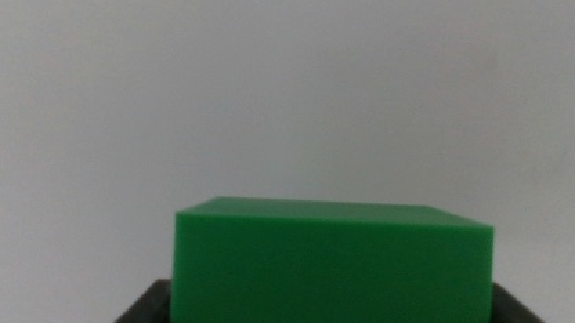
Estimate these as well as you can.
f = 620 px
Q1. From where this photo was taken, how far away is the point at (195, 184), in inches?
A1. The camera is 8.1 in from the point at (195, 184).

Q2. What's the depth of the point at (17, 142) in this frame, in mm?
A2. Its depth is about 203 mm.

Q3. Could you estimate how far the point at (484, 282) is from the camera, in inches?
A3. Estimated at 4.1 in.

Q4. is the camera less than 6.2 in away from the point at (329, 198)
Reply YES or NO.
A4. NO

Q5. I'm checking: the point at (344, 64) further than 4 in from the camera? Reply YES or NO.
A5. YES

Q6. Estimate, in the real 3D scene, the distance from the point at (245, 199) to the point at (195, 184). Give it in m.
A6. They're about 0.021 m apart.

